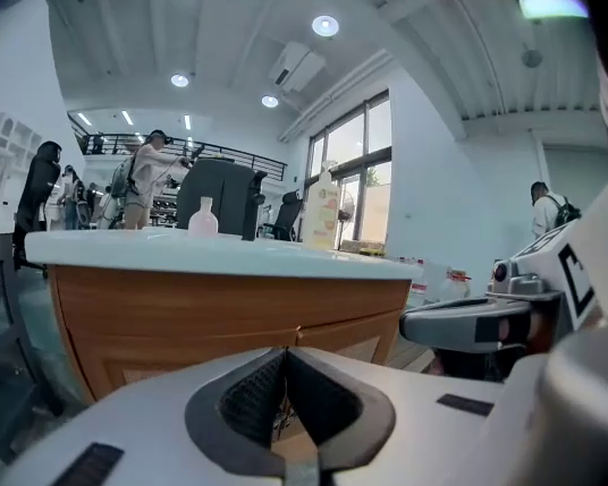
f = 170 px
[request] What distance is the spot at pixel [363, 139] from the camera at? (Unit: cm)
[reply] About 386.0 centimeters from the camera.
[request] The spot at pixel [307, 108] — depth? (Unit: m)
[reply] The depth is 4.838 meters.
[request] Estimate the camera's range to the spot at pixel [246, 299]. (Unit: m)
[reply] Approximately 0.166 meters.
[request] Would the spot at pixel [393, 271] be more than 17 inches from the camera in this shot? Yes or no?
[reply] no
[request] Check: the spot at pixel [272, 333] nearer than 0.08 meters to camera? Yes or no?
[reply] no
